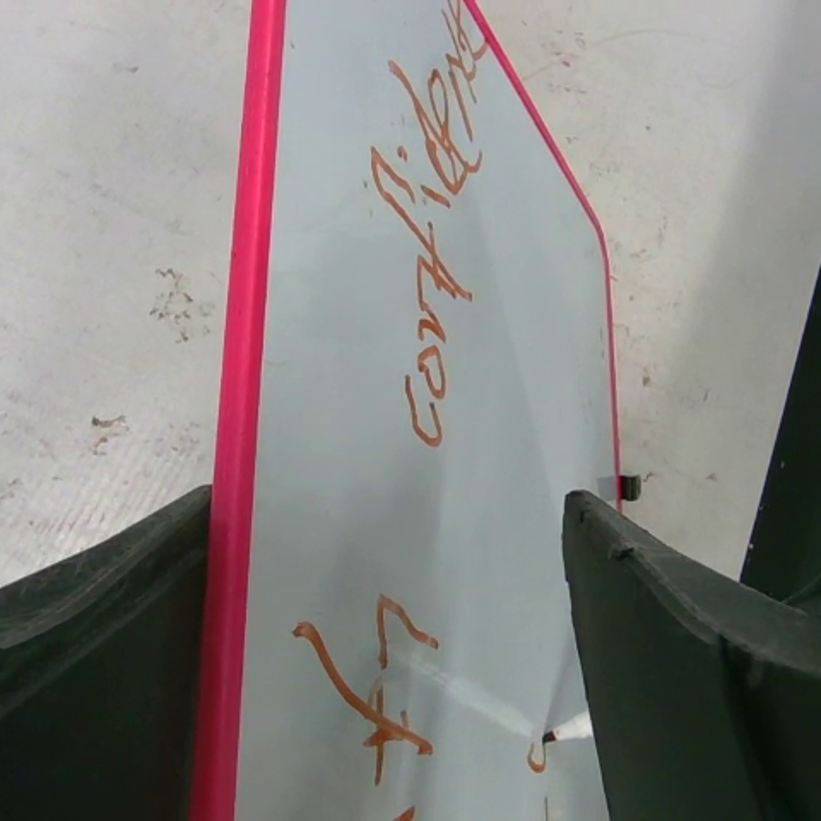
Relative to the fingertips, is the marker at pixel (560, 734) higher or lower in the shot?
Lower.
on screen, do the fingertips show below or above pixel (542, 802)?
Above.
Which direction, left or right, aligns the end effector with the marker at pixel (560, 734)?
Right.
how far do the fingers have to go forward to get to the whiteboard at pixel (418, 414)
4.5 centimeters.
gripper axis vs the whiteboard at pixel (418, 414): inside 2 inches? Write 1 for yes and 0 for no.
1
